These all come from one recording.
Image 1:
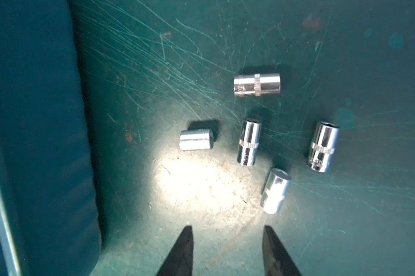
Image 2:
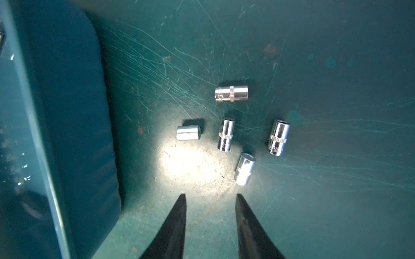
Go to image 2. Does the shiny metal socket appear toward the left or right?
right
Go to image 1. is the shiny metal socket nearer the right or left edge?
right
